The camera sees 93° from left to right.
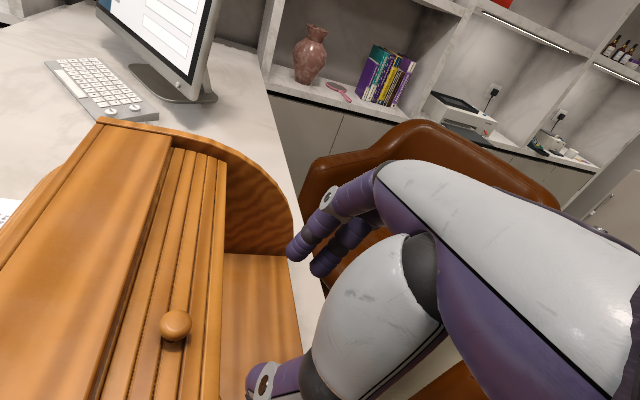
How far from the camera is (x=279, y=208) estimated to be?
393 millimetres

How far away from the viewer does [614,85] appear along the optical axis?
2.073m

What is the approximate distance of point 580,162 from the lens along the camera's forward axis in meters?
2.045

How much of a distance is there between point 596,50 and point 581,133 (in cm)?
94.4

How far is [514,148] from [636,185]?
989mm

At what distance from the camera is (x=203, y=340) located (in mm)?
177

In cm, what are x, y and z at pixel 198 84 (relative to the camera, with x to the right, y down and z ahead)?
(-24.1, -22.9, 60.5)

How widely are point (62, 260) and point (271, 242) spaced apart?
0.272 m

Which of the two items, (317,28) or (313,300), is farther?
(317,28)

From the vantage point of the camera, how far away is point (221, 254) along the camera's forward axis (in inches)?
9.10

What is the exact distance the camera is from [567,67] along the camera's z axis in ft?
5.321

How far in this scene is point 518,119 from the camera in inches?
72.71

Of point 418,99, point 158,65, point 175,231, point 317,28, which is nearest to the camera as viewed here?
point 175,231

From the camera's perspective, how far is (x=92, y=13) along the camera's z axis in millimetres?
1102

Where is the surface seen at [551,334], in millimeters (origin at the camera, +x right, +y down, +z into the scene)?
(36, 21, 48)

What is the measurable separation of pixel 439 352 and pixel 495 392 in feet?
4.936

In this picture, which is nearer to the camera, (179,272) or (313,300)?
(179,272)

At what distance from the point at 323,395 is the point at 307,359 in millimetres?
13

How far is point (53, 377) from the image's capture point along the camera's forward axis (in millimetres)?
129

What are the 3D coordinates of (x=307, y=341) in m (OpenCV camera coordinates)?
(-0.015, 0.172, 0.371)

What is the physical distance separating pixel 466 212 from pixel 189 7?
2.241 feet

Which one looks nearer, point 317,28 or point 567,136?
point 317,28

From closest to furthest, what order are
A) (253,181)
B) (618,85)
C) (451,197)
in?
(451,197) → (253,181) → (618,85)
